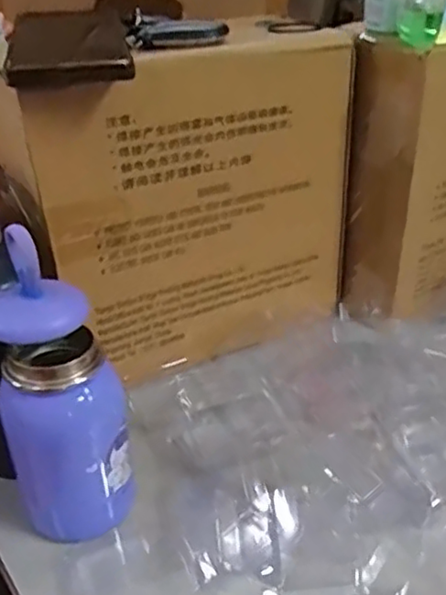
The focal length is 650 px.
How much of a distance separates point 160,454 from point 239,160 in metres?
0.253

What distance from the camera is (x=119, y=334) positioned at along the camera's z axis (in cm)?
58.3

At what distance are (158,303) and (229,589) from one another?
0.259 m

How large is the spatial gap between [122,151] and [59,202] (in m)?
0.060

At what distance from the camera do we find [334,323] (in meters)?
0.649

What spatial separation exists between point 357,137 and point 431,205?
9.6 cm

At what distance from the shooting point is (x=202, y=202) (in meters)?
0.569

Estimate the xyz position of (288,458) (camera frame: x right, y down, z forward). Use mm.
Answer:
(51, 128, 504)

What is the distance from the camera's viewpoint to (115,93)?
486 millimetres

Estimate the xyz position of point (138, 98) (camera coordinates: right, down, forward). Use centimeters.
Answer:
(-5.8, -14.0, 49.7)

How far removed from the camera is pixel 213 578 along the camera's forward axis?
1.421 ft

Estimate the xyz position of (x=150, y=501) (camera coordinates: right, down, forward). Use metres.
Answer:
(-0.053, 0.153, 0.486)

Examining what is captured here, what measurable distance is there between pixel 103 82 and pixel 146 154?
6.7cm

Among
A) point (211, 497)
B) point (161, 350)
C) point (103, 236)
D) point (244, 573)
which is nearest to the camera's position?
point (244, 573)

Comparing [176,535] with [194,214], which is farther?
[194,214]

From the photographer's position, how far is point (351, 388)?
22.81 inches

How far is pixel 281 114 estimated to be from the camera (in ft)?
1.873

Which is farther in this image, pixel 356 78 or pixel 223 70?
pixel 356 78

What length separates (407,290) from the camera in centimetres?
65.8

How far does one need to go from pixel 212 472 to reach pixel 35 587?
143 mm

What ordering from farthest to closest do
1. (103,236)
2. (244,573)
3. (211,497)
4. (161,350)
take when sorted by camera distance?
(161,350), (103,236), (211,497), (244,573)

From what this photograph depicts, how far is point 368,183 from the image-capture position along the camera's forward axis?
0.631 m

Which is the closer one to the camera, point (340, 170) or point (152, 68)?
point (152, 68)
